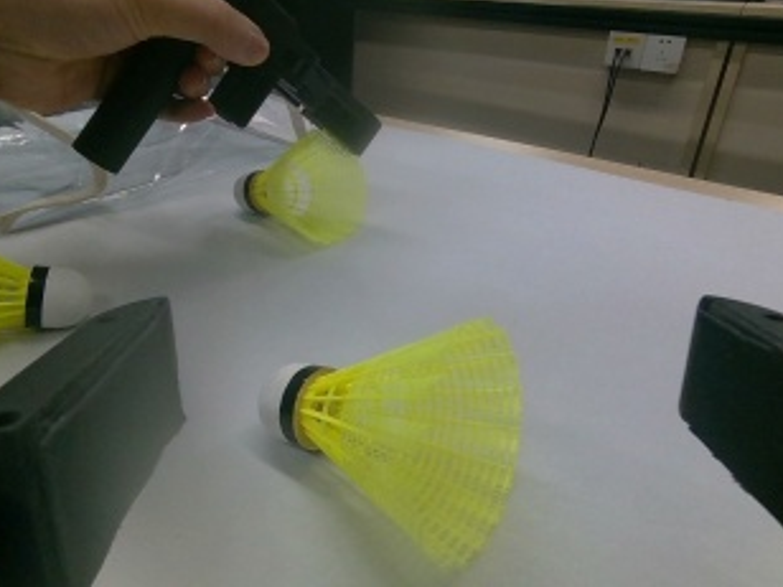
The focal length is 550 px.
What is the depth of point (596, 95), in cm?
145.9
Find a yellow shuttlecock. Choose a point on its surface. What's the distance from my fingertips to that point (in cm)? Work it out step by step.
Where the fingertips would meet: pixel (424, 313), depth: about 11.2 cm
Yellow shuttlecock: pixel (364, 418), depth: about 15.1 cm
Forward = object depth - fingertip depth = 15.1 - 11.2 = 3.9 cm
Right of the fingertips: about -1.3 cm
Down from the fingertips: about 3.1 cm
Distance = sqrt(forward^2 + right^2 + down^2) = sqrt(3.9^2 + (-1.3)^2 + 3.1^2) = 5.1 cm
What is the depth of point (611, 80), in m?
1.421
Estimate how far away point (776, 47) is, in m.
1.198
